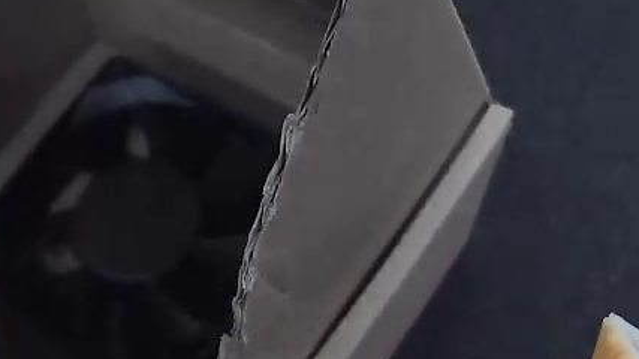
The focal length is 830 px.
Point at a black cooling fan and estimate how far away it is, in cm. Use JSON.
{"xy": [115, 235], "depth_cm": 26.5}
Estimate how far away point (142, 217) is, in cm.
26.7
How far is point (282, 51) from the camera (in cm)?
26.9
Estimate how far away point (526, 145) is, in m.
0.30
